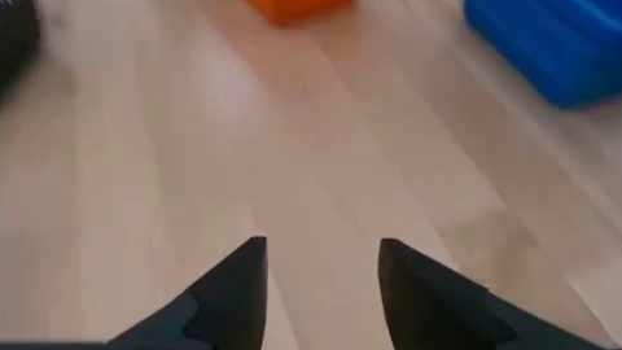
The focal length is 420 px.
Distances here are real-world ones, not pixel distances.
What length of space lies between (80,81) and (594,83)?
1.155 feet

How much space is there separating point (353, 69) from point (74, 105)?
202 millimetres

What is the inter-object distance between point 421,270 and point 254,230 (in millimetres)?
152

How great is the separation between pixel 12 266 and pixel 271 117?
0.568 ft

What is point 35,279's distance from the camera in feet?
0.669

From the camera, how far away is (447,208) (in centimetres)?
24.1

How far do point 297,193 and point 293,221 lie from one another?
0.019 m

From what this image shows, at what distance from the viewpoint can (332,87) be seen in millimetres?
307

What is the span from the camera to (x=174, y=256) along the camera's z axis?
0.216 meters

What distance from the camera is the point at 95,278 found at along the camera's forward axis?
0.206 meters

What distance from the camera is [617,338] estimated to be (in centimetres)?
19.6

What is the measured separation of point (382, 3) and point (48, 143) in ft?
0.960

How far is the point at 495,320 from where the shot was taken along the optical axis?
66mm

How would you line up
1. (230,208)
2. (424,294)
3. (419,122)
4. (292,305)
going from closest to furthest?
(424,294) < (292,305) < (230,208) < (419,122)

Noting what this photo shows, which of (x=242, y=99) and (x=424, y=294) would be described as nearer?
(x=424, y=294)

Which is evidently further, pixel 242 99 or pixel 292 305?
pixel 242 99

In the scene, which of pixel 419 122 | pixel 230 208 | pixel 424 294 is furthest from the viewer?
pixel 419 122

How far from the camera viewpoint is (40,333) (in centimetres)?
18.6

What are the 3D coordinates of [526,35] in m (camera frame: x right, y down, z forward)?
(0.151, -0.097, 0.306)

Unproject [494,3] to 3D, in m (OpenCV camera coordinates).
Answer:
(0.138, -0.129, 0.329)

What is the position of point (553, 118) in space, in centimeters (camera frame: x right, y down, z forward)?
(16.2, -3.7, 29.1)

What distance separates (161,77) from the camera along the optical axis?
310mm

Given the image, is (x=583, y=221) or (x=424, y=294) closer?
(x=424, y=294)
